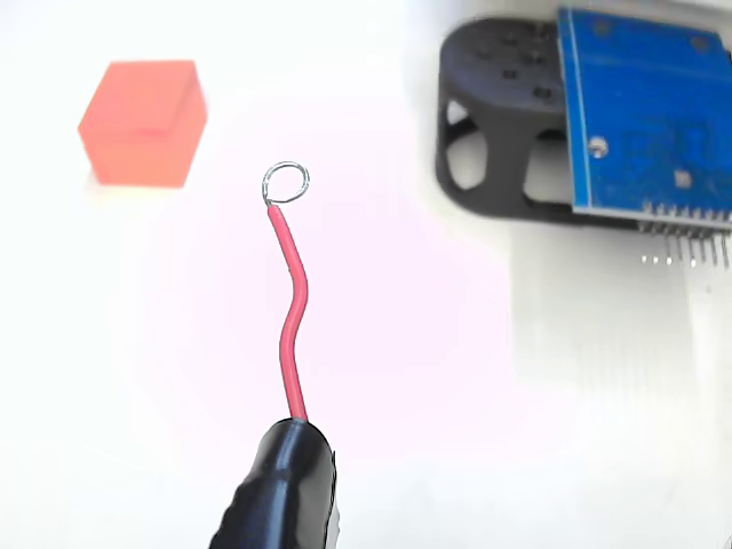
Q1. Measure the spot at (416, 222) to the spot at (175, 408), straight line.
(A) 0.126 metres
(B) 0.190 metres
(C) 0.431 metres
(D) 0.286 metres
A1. (A) 0.126 metres

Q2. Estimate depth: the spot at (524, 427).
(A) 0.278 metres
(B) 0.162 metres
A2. (A) 0.278 metres

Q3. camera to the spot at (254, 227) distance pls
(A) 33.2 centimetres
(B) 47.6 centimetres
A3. (A) 33.2 centimetres

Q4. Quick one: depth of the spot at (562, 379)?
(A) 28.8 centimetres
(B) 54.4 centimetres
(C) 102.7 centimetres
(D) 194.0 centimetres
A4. (A) 28.8 centimetres

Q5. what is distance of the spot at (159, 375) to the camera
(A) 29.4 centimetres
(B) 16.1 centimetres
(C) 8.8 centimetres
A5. (A) 29.4 centimetres

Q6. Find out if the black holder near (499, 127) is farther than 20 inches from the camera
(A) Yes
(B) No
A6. (B) No

